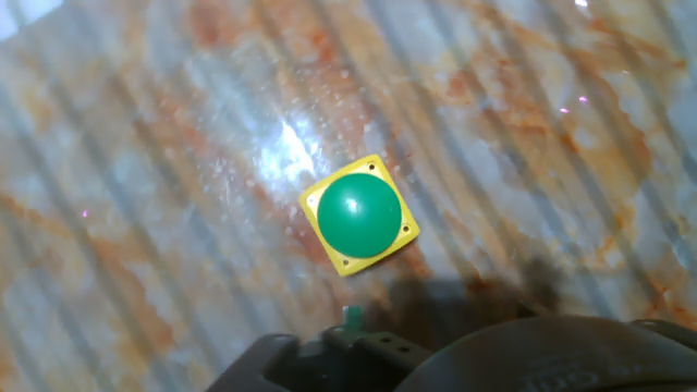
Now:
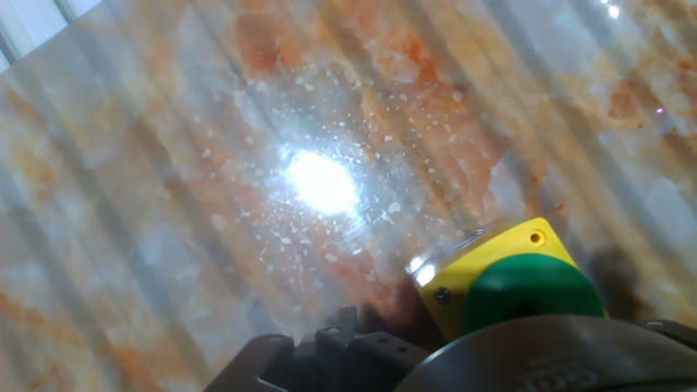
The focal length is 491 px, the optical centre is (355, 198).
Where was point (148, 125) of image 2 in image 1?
[121, 81]
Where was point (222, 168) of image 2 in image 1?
[174, 114]
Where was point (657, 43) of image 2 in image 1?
[485, 45]
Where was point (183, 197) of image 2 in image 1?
[145, 134]
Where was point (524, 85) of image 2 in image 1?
[391, 69]
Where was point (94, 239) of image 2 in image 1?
[79, 160]
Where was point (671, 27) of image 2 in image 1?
[496, 35]
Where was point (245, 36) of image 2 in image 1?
[194, 20]
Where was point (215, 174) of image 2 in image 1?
[168, 119]
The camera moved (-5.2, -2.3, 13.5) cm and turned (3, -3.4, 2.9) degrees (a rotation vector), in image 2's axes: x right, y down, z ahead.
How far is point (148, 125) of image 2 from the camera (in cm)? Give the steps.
Match in image 1: (121, 81)
Lens distortion: small
With the camera's turn undone = (121, 81) rotated by (-3, 3.4, -2.9) degrees = (153, 121)
Disparity in x = 153 - 148 = 5 px, too small to triangulate
Estimated depth: about 30.8 cm
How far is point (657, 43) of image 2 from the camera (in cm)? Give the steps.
Match in image 1: (485, 45)
Lens distortion: small
With the camera's turn undone = (485, 45) rotated by (-3, 3.4, -2.9) degrees = (507, 63)
Disparity in x = 507 - 657 = -150 px
Pixels from centre = 507 - 355 = 152 px
Depth = (focal length * move right - pixels from centre * move ahead) / disparity = (491 * (-5.2) - 152 * 13.5) / (-150) = (-2553.2 - 2052) / (-150) = -4605.2 / (-150) = 30.7 cm
